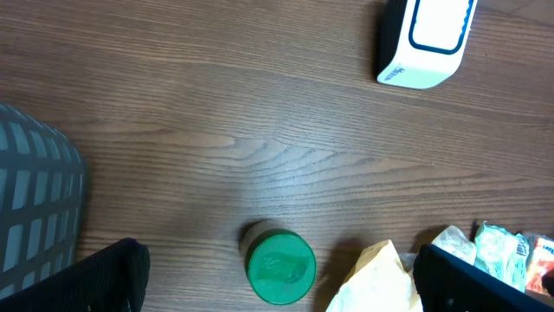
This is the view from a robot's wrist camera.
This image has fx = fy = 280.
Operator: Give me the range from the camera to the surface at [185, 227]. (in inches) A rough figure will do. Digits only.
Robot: 13
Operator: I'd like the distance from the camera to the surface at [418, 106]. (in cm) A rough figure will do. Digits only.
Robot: 40
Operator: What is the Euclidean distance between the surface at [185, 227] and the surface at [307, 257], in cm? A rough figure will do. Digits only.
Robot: 15
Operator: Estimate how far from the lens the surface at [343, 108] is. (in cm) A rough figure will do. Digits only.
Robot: 37
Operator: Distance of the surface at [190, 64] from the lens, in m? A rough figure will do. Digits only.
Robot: 0.34
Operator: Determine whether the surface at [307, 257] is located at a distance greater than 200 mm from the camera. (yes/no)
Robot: Yes.
